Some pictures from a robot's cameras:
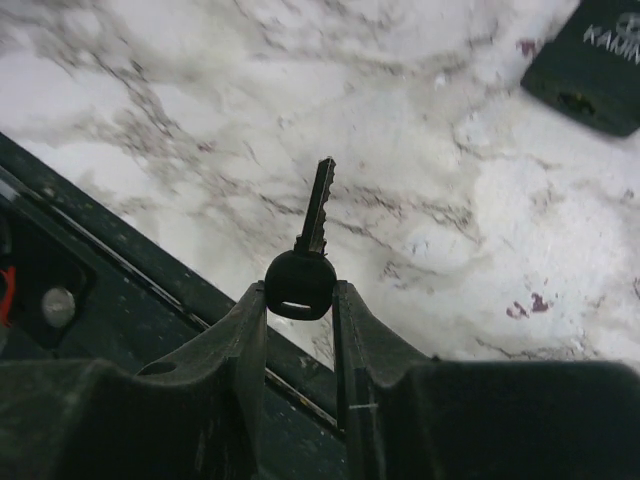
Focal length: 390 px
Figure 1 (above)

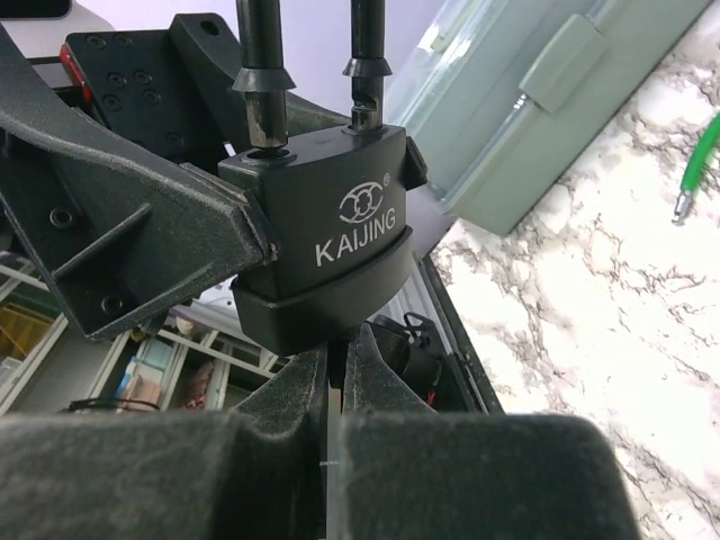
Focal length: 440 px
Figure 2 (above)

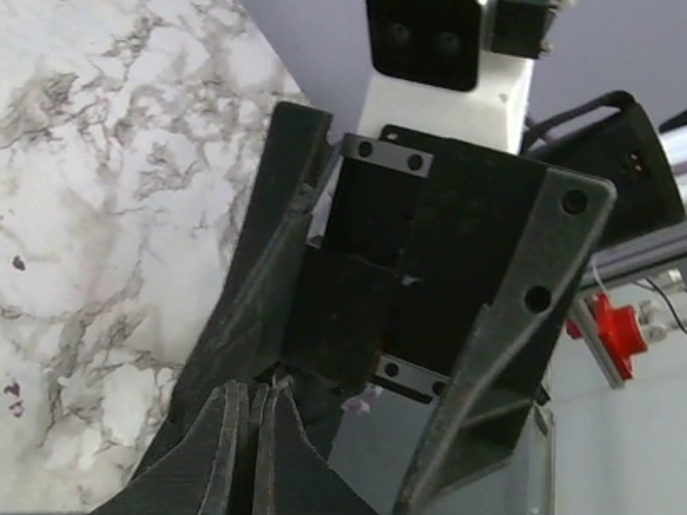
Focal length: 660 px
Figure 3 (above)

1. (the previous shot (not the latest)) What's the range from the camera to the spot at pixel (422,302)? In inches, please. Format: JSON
{"result_in": 29.2}
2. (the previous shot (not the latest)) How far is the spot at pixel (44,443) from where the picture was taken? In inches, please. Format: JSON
{"result_in": 1.3}
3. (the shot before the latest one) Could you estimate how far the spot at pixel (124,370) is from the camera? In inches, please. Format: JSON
{"result_in": 95.2}
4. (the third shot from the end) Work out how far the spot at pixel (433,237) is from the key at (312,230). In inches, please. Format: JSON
{"result_in": 4.1}
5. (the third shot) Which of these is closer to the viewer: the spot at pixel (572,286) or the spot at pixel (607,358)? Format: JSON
{"result": "spot at pixel (572,286)"}
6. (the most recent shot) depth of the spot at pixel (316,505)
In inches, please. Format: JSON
{"result_in": 3.1}
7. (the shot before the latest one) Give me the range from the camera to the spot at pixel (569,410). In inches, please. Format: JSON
{"result_in": 16.5}
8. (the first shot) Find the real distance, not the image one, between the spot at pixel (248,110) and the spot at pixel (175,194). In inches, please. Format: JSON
{"result_in": 3.0}
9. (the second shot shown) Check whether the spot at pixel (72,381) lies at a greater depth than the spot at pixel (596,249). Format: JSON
{"result": true}
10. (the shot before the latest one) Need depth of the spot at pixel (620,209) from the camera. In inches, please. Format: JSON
{"result_in": 18.5}
